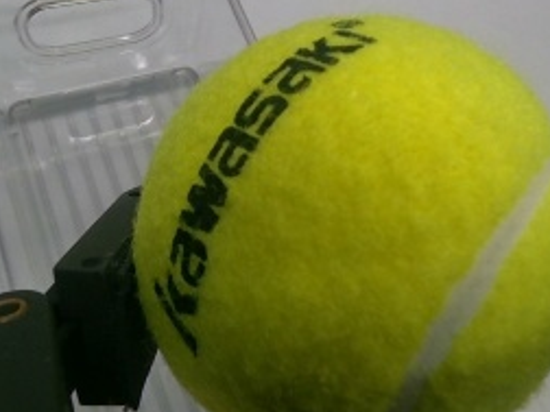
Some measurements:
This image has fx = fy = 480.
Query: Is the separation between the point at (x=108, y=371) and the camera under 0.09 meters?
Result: Yes
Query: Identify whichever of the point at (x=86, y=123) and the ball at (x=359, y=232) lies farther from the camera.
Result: point at (x=86, y=123)
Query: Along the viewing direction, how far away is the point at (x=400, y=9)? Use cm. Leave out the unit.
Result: 30.0
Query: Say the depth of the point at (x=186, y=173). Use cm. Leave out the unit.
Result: 4.6
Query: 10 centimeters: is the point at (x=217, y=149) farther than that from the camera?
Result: No
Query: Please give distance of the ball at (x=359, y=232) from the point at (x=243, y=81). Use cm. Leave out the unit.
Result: 1.9
